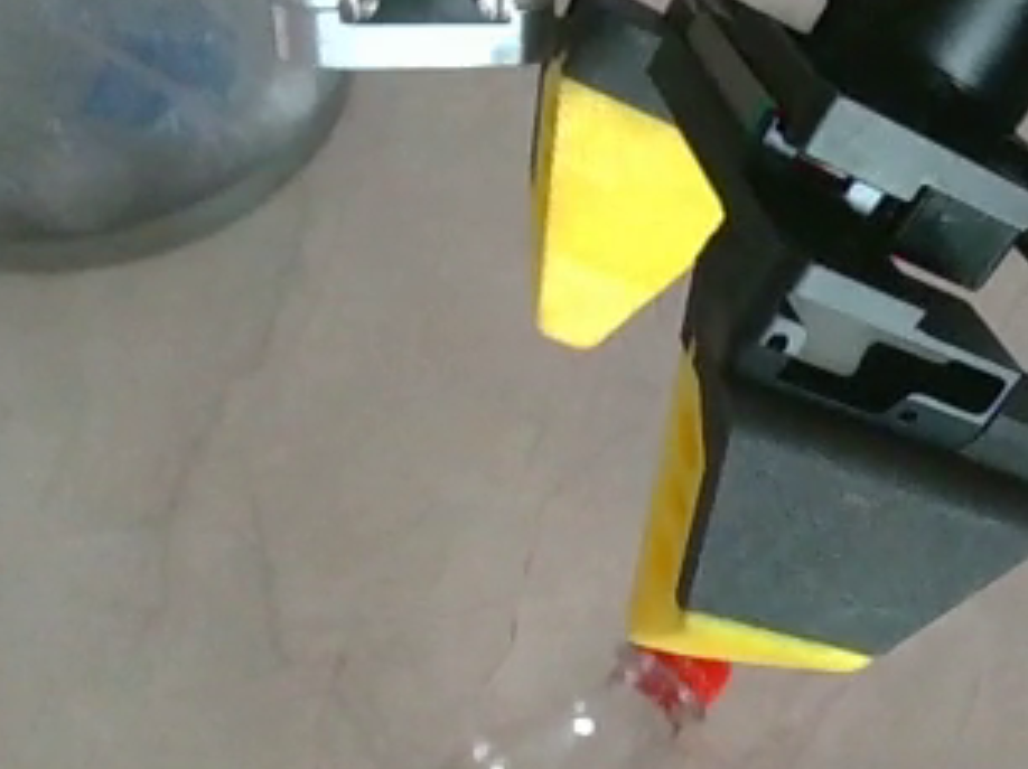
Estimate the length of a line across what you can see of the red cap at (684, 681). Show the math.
Actual size ≈ 2.4 cm
Edges: (638, 672), (720, 688)
Apparent size = √((720 − 638)² + (688 − 672)²) = 84 px
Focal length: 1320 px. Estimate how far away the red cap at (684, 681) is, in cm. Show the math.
Distance = focal length × actual size / apparent size = 1320 × 2.4 / 84 = 37.7 cm
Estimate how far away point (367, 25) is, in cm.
18.0
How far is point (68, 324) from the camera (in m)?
0.472
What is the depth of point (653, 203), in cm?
28.3
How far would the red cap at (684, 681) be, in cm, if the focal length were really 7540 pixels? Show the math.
Distance = focal length × actual size / apparent size = 7540 × 2.4 / 84 = 215.4 cm
